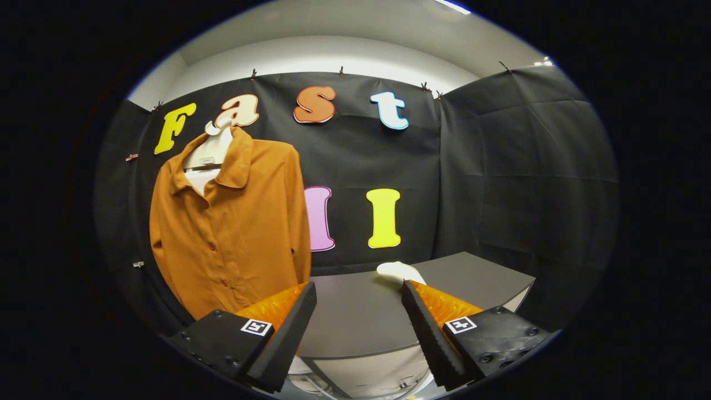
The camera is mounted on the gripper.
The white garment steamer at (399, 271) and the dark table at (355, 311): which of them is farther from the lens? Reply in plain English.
Out of the white garment steamer at (399, 271) and the dark table at (355, 311), the one further from the camera is the white garment steamer.
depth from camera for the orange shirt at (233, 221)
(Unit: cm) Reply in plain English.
From the lens, the orange shirt at (233, 221) is about 29.3 centimeters away.
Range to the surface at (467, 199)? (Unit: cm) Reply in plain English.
The surface at (467, 199) lies at roughly 86.1 centimeters from the camera.
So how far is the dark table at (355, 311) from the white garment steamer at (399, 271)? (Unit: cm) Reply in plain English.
Between the dark table at (355, 311) and the white garment steamer at (399, 271), the distance is 13.7 centimeters.
